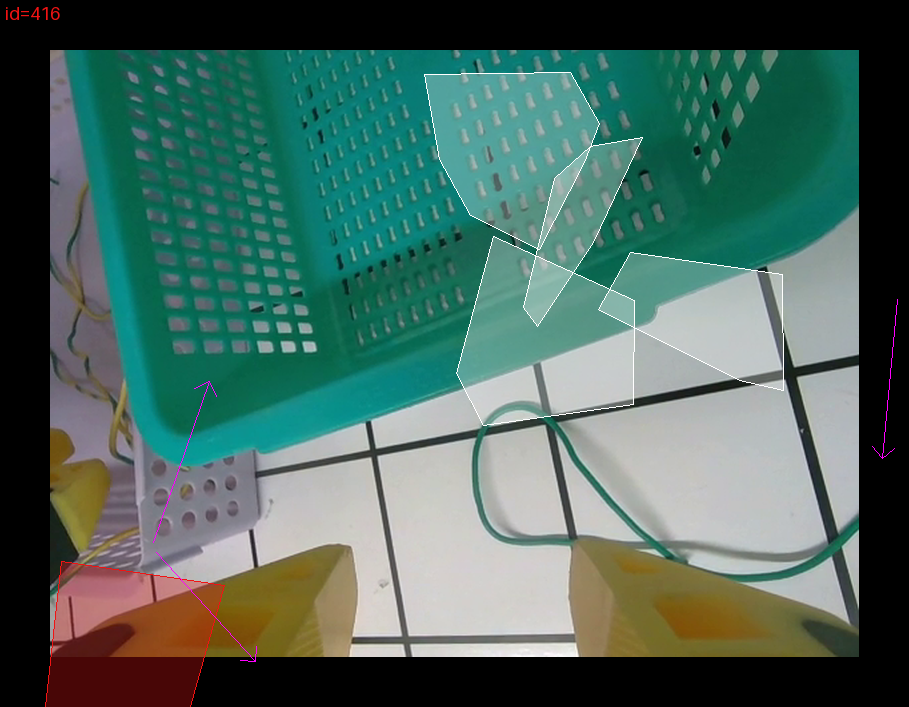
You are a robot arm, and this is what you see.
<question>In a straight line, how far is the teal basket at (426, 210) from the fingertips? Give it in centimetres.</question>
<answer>21.8 cm</answer>
